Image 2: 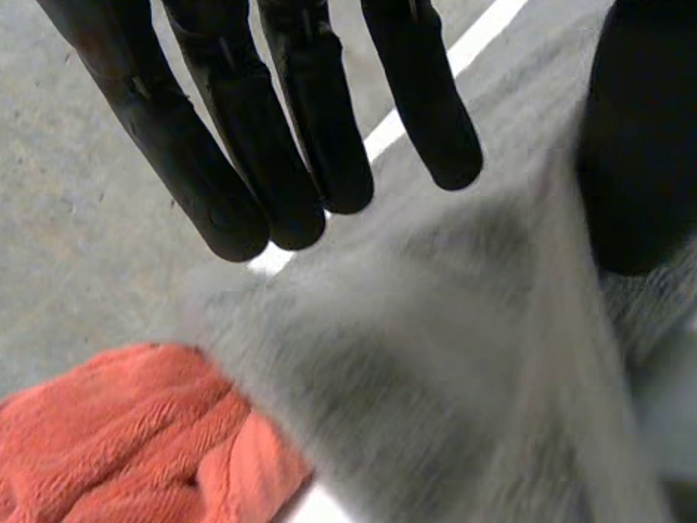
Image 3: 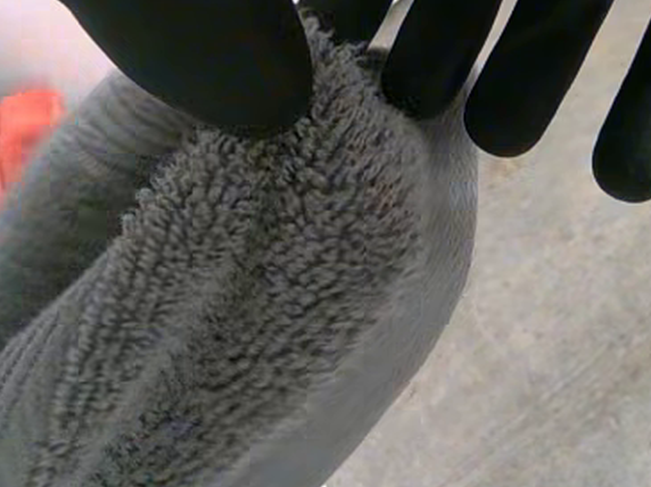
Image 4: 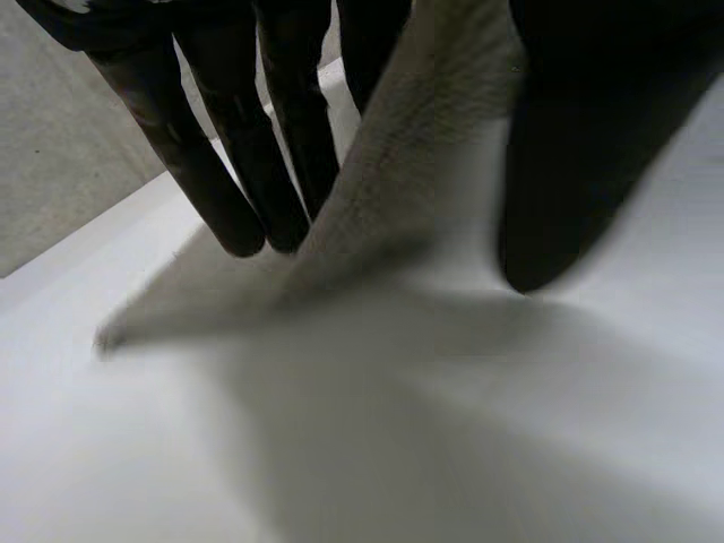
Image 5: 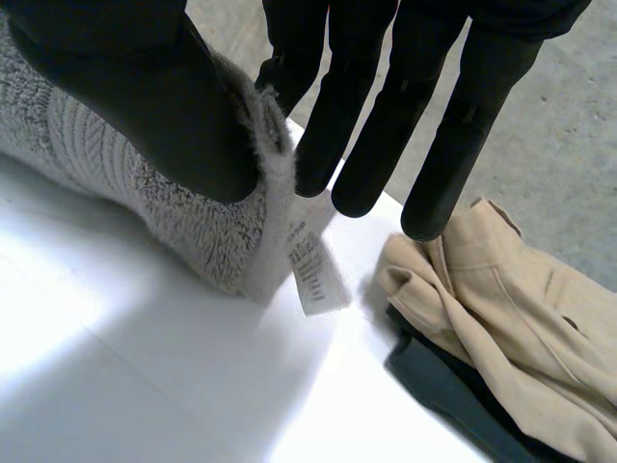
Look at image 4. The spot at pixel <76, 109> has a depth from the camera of 487 mm.
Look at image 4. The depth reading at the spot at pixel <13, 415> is 217 mm.
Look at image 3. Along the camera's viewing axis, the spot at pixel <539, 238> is 798 mm out.
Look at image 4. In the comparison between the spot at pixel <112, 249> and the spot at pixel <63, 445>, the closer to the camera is the spot at pixel <63, 445>.
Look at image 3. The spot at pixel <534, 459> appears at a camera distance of 739 mm.
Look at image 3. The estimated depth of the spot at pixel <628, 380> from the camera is 704 mm.
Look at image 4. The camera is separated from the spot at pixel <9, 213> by 463 mm.
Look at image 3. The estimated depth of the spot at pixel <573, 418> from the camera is 726 mm.
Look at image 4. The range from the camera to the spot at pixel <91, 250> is 407 mm.
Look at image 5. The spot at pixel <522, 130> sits 564 mm from the camera.
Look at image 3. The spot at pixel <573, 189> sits 789 mm from the camera.
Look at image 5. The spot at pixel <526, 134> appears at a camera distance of 563 mm.
